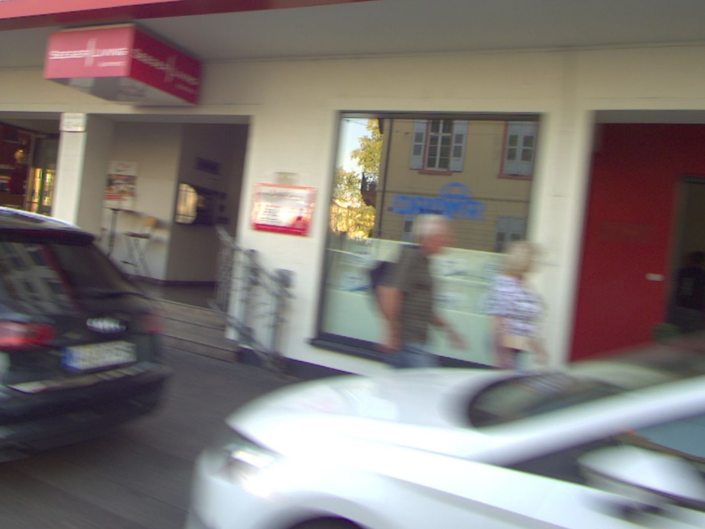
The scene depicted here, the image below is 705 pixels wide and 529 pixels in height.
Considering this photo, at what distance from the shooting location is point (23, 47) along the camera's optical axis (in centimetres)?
731

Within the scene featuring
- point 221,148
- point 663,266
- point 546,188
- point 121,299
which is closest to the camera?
point 121,299

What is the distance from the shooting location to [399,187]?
11.1 m

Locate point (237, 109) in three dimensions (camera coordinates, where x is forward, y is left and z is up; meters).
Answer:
(7.07, 1.31, 1.70)

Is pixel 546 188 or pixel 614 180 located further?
pixel 614 180

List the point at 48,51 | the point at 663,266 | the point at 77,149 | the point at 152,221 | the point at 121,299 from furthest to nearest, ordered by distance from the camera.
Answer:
1. the point at 152,221
2. the point at 77,149
3. the point at 663,266
4. the point at 48,51
5. the point at 121,299

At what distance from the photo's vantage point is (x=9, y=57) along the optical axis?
778cm

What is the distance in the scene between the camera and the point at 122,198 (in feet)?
33.2

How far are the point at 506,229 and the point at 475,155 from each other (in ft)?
5.02

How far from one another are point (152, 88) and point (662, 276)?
577cm

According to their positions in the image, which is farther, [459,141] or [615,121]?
[459,141]

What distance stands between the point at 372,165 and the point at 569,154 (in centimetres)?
429

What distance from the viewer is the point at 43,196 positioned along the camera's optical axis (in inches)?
428

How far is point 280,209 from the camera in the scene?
6811 millimetres

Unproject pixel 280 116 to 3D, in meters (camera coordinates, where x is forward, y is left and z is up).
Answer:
(6.85, 0.80, 1.56)

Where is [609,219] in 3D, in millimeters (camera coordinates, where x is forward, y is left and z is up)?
(7590, -2817, 491)

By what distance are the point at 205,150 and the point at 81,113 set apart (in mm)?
2695

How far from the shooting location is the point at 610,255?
757 centimetres

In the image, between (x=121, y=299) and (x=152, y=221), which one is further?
(x=152, y=221)

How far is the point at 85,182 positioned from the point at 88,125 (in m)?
0.74

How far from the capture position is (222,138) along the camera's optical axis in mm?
10875

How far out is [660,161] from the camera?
24.3ft

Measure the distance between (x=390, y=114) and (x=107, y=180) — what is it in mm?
4225
